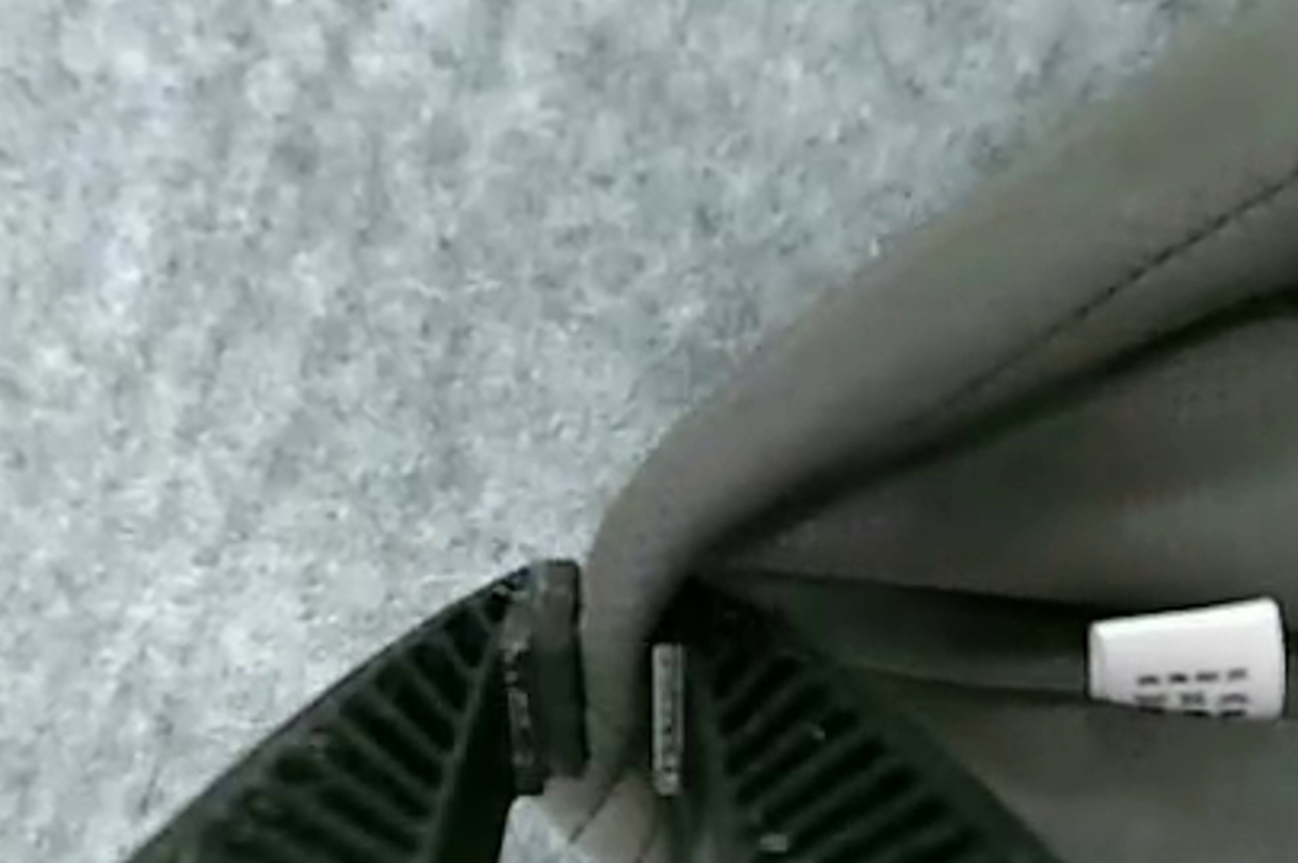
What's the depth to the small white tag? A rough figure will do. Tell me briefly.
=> 14 cm or so.
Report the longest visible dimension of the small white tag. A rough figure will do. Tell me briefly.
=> Around 2 cm long.
